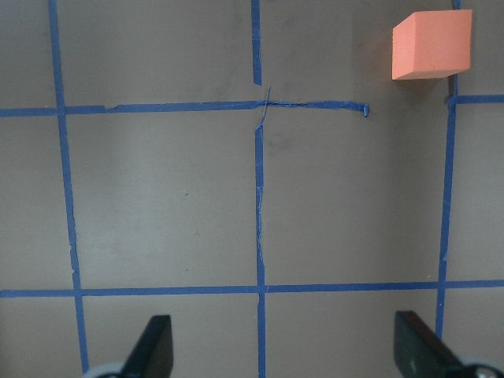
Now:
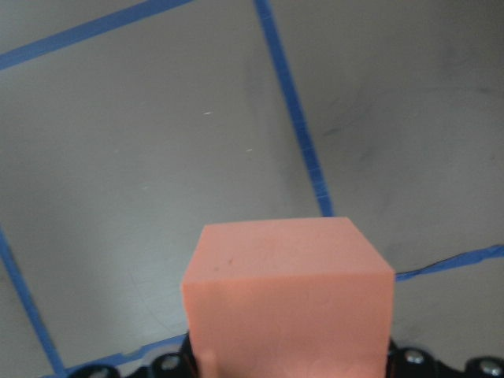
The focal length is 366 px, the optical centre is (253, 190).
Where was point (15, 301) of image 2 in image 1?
[48, 53]
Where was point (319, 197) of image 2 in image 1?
[254, 40]
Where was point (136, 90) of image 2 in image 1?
out of view
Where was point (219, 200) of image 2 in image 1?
[194, 24]
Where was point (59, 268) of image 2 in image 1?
[83, 40]
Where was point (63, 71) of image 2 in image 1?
out of view
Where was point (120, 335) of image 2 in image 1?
[108, 95]
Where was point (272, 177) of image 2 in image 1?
[230, 19]
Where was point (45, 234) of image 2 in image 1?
[82, 14]
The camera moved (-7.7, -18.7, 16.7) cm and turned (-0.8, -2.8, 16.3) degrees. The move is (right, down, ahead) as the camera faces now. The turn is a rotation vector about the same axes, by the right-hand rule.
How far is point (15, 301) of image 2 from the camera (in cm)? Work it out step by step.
Same point in image 1: (48, 53)
Lens distortion: small
With the camera's turn undone = (48, 53) rotated by (0.8, 2.8, -16.3) degrees = (40, 110)
Shift in y = 110 - 301 = -191 px
Pixels from centre = 110 - 190 = -80 px
Depth = (focal length * move down - pixels from centre * move ahead) / shift = (366 * (-18.7) - (-80) * 16.7) / (-191) = (-6844.2 - (-1336)) / (-191) = -5508.2 / (-191) = 28.8 cm
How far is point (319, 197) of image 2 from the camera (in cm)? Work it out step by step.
Same point in image 1: (254, 40)
Lens distortion: small
With the camera's turn undone = (254, 40) rotated by (0.8, 2.8, -16.3) degrees = (229, 38)
Shift in y = 38 - 197 = -159 px
Pixels from centre = 38 - 190 = -152 px
Depth = (focal length * move down - pixels from centre * move ahead) / shift = (366 * (-18.7) - (-152) * 16.7) / (-159) = (-6844.2 - (-2538.4)) / (-159) = -4305.8 / (-159) = 27.1 cm
